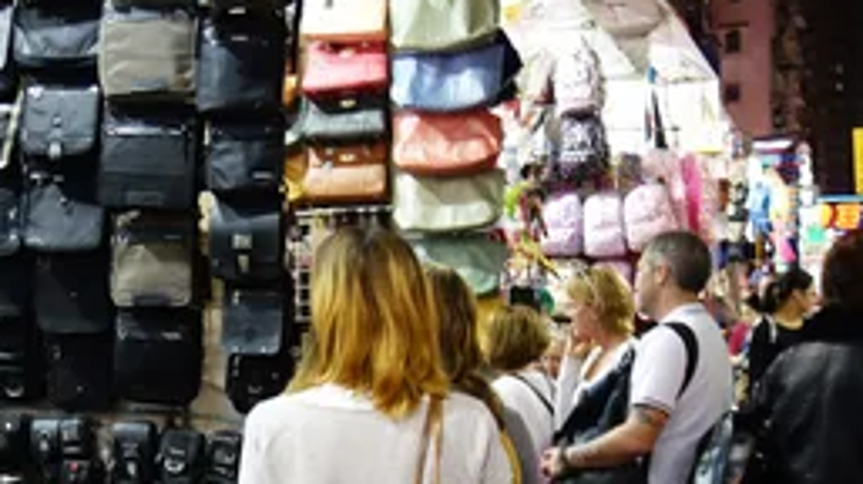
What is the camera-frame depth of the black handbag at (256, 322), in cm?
581.2
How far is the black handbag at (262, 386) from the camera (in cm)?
581.2
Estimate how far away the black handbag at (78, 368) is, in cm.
613.3
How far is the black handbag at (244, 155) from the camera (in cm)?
577.7
